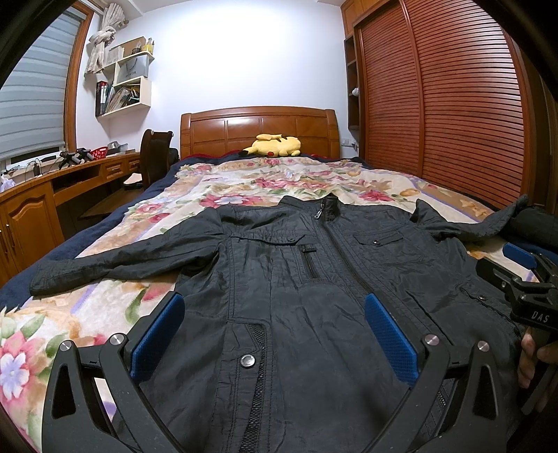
**What's the distance from my viewpoint to the floral blanket @ <244, 188>?**
~0.787m

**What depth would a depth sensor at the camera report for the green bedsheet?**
The camera can't see the green bedsheet from here.

**Please report the distance between the lens and the yellow plush toy.**
~1.507m

**Point to a black zip-up jacket, then give the depth in m.**
<314, 272>, 0.270m

**Find a wooden headboard. Give the pixel, then the depth in m.**
<260, 129>, 1.624m

